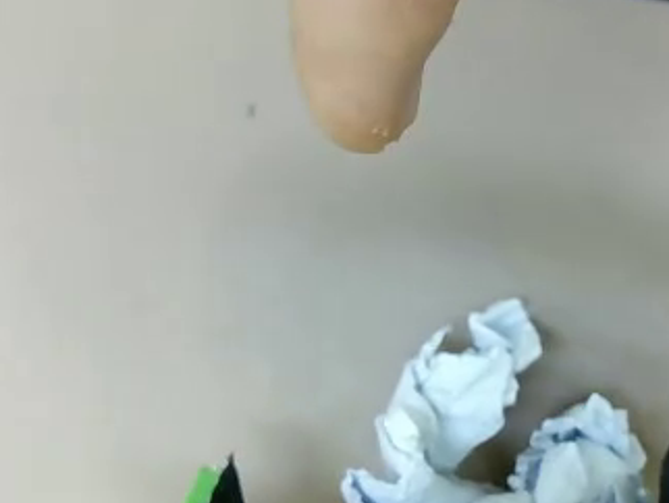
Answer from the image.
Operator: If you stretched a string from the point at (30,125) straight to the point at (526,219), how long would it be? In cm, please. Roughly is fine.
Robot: Around 14 centimeters.
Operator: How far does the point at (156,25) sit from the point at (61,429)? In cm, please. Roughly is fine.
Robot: Estimated: 11 centimeters.
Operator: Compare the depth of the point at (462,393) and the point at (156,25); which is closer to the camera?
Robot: Going with the point at (462,393).
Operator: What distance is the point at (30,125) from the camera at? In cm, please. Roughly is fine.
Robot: Maybe 21 centimeters.
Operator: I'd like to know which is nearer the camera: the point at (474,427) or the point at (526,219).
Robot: That would be the point at (474,427).
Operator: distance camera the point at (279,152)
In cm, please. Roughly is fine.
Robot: 19 centimeters from the camera.
